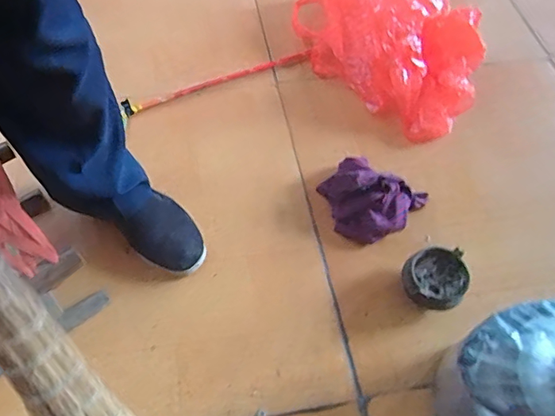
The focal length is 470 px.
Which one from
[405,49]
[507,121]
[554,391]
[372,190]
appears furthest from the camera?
[507,121]

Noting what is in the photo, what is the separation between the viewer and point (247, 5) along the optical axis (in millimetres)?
1082

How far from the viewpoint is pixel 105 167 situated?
62.5 centimetres

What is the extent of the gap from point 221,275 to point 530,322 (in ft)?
1.381

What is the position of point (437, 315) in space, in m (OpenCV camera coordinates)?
(0.245, 0.164, 0.729)

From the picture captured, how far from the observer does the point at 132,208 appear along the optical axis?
27.25 inches

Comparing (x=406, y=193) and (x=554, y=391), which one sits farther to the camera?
(x=406, y=193)

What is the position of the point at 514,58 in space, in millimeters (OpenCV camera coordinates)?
(578, -367, 1176)

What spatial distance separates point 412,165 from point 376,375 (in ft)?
1.278

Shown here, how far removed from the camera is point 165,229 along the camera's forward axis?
0.704 meters

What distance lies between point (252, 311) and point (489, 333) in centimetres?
32.5

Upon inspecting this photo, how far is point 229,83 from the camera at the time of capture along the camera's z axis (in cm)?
96.2

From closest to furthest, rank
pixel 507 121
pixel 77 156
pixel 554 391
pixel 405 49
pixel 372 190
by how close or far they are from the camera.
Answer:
1. pixel 554 391
2. pixel 77 156
3. pixel 372 190
4. pixel 405 49
5. pixel 507 121

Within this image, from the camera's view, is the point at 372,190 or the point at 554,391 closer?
the point at 554,391

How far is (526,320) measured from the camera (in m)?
0.554

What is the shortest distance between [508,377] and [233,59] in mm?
772

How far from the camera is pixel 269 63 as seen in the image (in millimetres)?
981

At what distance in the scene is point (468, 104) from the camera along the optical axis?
2.989 ft

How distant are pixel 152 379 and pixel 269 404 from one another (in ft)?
0.545

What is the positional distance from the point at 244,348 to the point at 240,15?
2.482ft

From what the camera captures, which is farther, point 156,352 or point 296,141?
point 296,141

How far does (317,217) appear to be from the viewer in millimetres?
800

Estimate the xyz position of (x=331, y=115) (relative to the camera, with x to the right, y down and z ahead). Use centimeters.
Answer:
(10.5, -18.1, 92.6)
